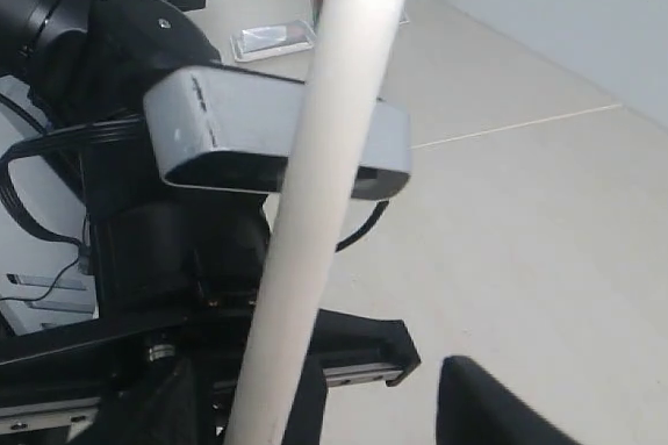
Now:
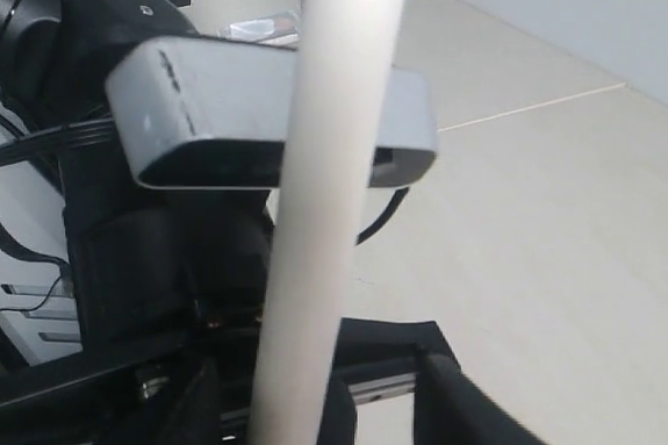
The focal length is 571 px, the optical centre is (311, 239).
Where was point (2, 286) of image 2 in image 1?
[8, 276]
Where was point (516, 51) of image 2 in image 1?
[519, 68]
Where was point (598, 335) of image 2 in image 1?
[579, 342]
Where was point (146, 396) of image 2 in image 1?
[152, 359]
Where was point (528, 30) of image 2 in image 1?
[531, 48]
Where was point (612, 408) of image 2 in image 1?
[587, 411]
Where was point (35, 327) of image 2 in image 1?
[37, 316]
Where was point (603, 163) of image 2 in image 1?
[595, 179]
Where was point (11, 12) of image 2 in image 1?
[44, 21]
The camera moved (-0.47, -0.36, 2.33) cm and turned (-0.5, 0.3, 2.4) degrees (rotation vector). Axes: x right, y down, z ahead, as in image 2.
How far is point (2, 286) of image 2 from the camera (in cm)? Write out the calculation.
Match in image 1: (8, 276)
Lens distortion: small
Corrected for the turn = (8, 276) rotated by (0.5, -0.3, -2.4) degrees = (6, 284)
Shift in x = 6 - 2 = 4 px, too small to triangulate
Estimated depth ≈ 138.3 cm
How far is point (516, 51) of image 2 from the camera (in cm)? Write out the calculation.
Match in image 1: (519, 68)
Lens distortion: small
Corrected for the turn = (519, 68) rotated by (0.5, -0.3, -2.4) degrees = (509, 54)
Shift in x = 509 - 516 = -7 px, too small to triangulate
Estimated depth ≈ 91.9 cm
